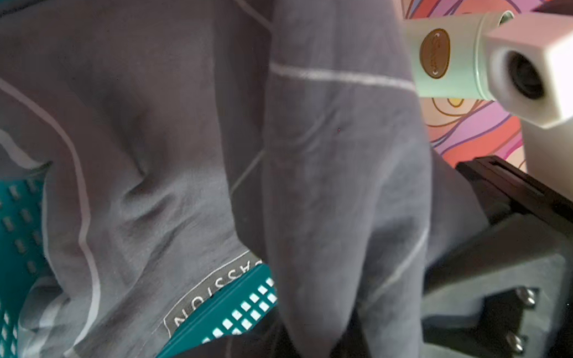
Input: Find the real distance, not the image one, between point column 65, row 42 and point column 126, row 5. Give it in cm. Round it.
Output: 4
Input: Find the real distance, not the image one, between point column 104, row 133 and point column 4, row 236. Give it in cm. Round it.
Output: 10
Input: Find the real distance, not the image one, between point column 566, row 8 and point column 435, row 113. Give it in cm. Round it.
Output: 54
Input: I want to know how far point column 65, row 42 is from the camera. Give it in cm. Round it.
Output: 21
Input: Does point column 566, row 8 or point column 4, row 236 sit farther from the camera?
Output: point column 4, row 236
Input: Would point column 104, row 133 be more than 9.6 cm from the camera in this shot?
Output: yes
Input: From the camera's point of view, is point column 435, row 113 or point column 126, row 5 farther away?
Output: point column 435, row 113
